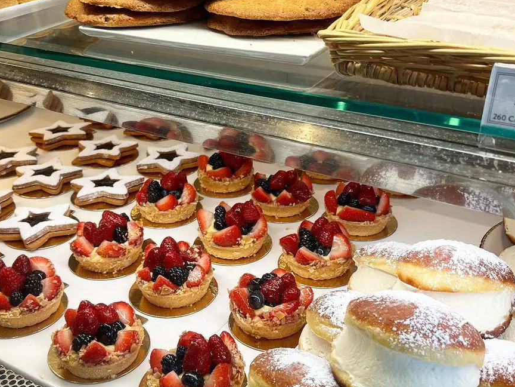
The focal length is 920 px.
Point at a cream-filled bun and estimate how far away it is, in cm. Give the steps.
Pixel: (407, 355)
Endpoints: (338, 336), (479, 377)
Size in pixels = √((479 - 338)² + (377 - 336)²) = 147 px
Actual size ≈ 9.6 cm
Depth = focal length × actual size / size in pixels = 920 × 9.6 / 147 = 60.1 cm
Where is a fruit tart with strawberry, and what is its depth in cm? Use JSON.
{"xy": [196, 377], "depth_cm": 73.5}
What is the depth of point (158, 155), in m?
1.143
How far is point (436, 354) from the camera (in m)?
0.588
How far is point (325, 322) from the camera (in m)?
0.693
